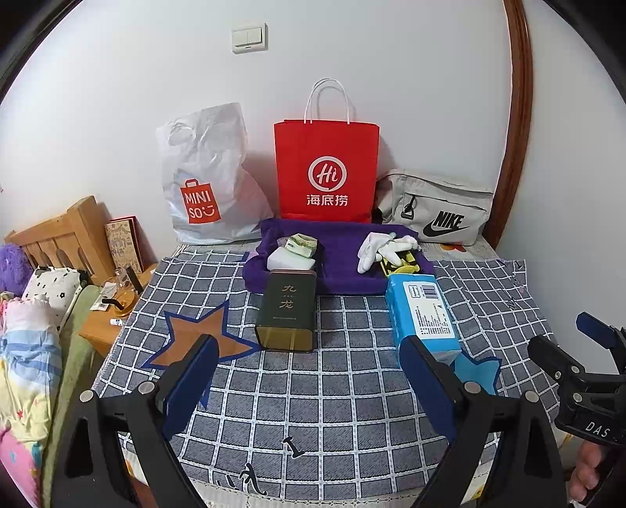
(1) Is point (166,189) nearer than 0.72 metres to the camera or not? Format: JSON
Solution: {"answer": true}
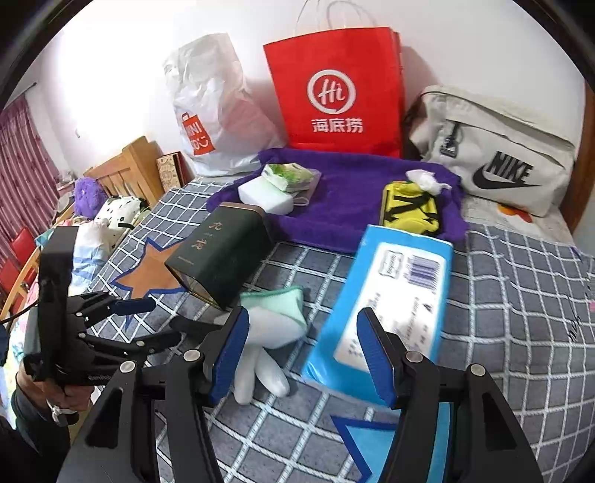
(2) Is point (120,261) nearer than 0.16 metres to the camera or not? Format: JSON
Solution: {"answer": false}
